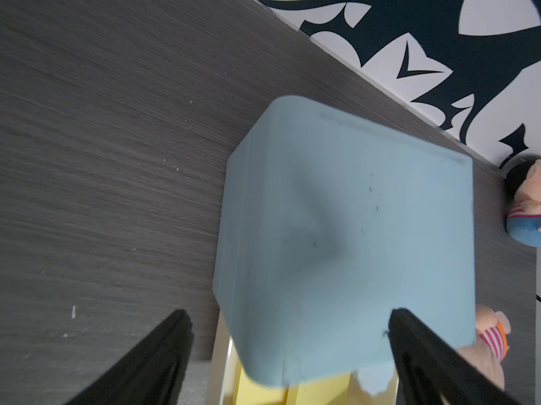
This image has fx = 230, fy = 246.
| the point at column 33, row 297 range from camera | 0.203m |
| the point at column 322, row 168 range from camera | 0.116m |
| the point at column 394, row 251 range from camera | 0.130m |
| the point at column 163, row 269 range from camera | 0.237m |
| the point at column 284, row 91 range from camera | 0.305m |
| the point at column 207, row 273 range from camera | 0.251m |
